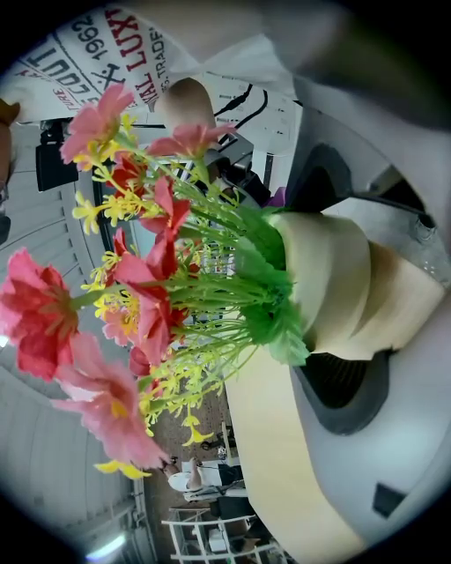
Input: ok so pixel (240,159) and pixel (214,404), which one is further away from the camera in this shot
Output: Pixel (214,404).
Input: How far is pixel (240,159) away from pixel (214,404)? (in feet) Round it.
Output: ~13 feet.
